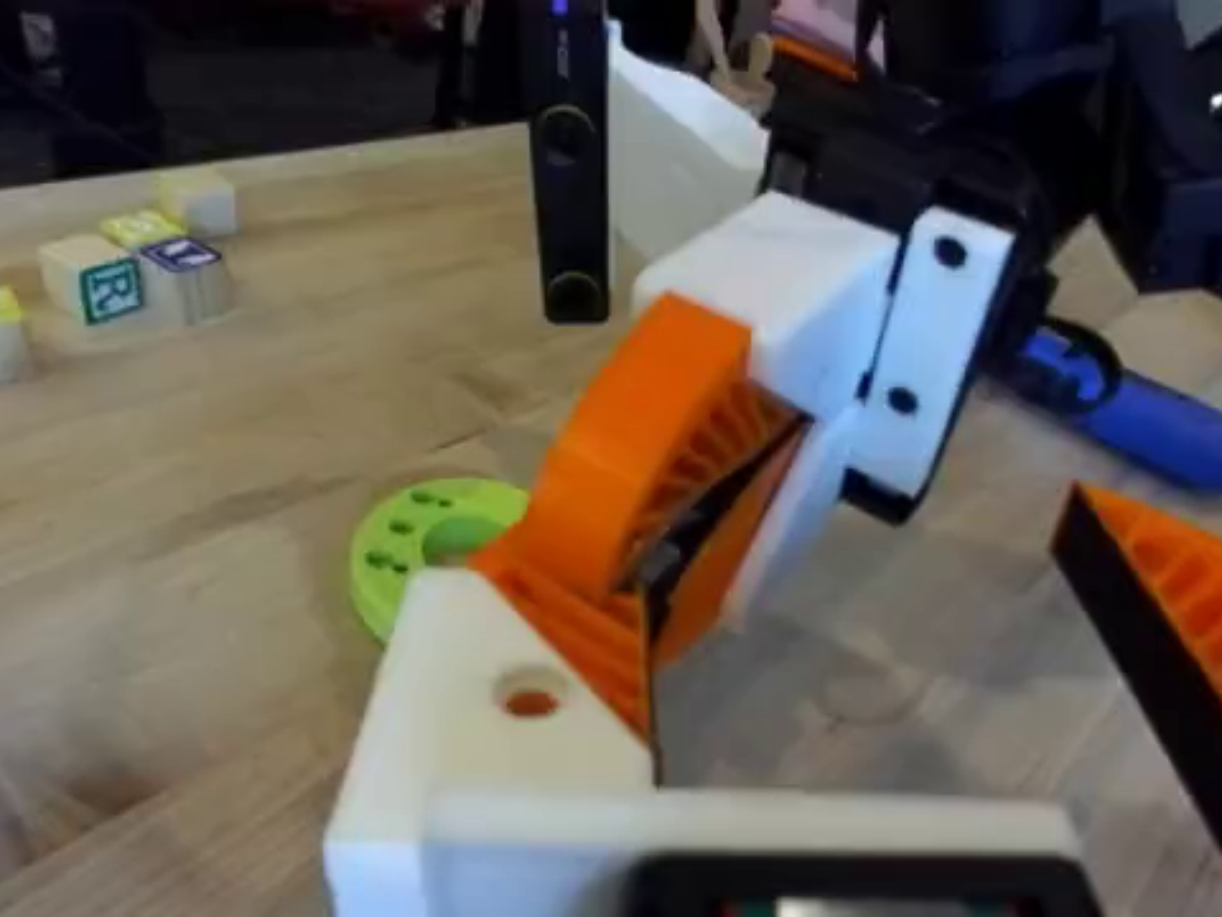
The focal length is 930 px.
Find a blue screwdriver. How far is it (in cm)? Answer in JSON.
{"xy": [1154, 424], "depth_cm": 52.2}
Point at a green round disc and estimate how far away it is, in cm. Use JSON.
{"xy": [449, 513], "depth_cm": 36.8}
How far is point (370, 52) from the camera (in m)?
3.212
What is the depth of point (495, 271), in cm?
56.8
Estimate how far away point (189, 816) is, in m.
0.271
